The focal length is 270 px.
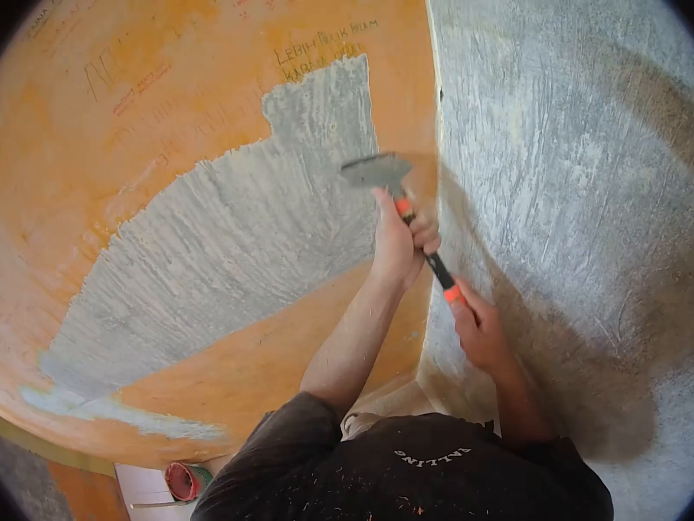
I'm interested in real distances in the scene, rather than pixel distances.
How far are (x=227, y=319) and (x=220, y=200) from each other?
0.23 m

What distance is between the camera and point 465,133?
0.978 ft

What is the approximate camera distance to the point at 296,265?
16.70 inches

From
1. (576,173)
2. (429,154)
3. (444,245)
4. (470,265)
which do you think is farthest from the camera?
(444,245)

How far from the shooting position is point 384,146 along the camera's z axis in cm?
33.5

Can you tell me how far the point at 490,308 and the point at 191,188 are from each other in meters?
0.41

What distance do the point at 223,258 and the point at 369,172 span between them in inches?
9.08

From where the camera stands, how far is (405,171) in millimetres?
342

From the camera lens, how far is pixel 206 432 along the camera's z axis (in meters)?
0.82

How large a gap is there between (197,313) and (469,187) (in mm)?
474

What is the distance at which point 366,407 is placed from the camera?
1.37m

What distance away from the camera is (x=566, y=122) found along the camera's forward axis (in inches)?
5.95

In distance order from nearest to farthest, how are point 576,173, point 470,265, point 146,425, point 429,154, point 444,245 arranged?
point 576,173
point 429,154
point 470,265
point 444,245
point 146,425

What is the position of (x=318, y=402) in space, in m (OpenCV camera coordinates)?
(-0.040, 0.198, 0.335)

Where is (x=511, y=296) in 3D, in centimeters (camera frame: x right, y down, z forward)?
(25.9, 5.5, 36.1)

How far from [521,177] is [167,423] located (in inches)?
43.71

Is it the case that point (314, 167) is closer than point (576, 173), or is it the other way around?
point (576, 173)

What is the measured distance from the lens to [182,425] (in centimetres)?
67.8

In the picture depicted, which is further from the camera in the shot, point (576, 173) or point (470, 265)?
point (470, 265)

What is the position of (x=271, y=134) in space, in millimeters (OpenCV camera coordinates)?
(-85, -140, 266)

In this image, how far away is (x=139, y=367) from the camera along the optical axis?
0.41 m

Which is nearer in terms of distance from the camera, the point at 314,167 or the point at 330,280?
the point at 314,167

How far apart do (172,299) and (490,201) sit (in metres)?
0.49
